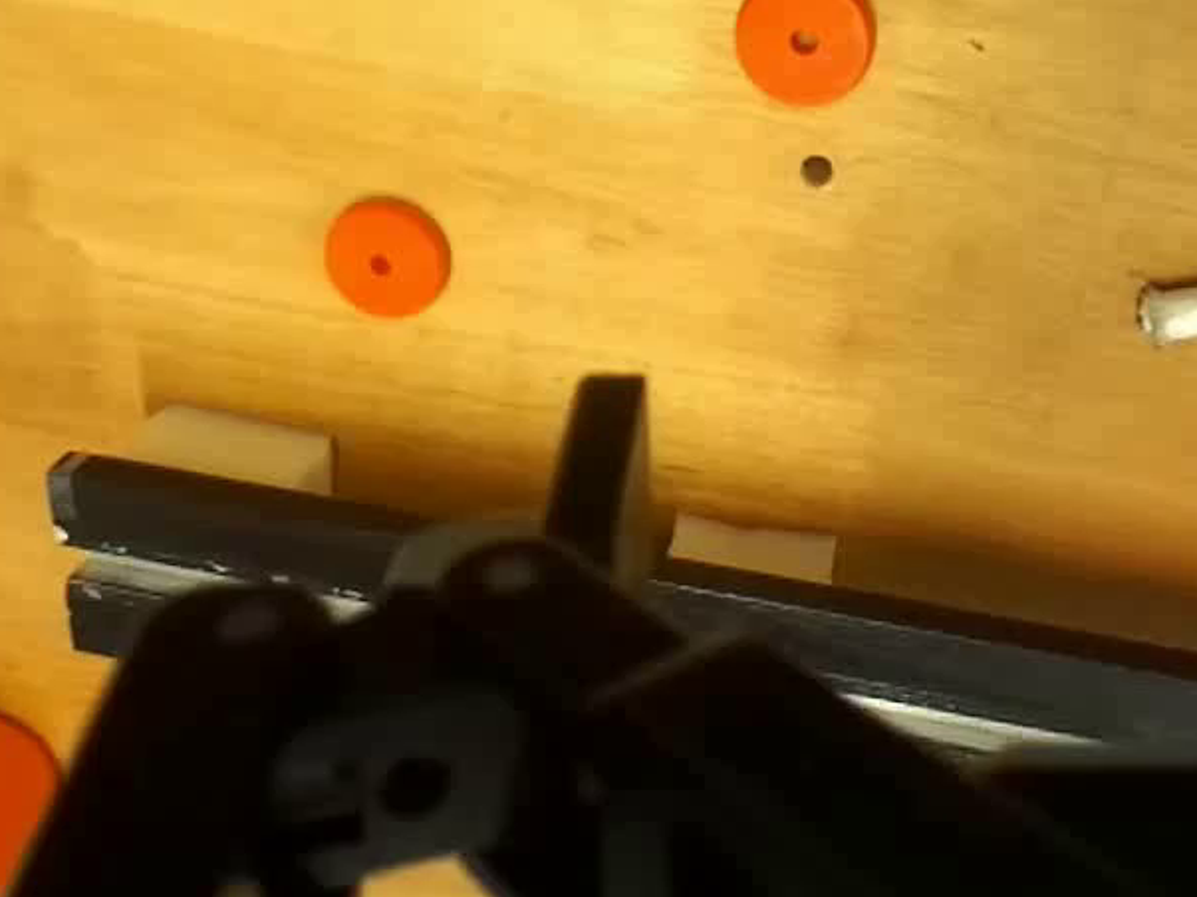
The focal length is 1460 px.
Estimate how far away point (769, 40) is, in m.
0.390
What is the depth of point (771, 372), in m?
0.444
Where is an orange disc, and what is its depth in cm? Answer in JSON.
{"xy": [808, 20], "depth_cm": 38.6}
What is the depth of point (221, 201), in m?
0.448
